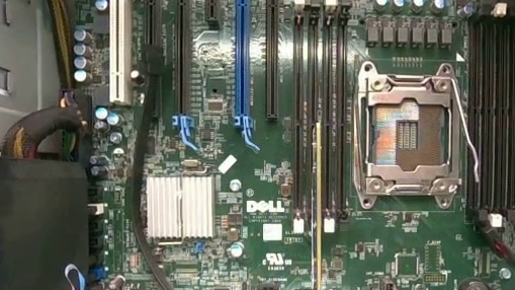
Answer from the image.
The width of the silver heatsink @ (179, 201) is 4 centimeters.
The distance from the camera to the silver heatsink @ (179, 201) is 27 centimeters.
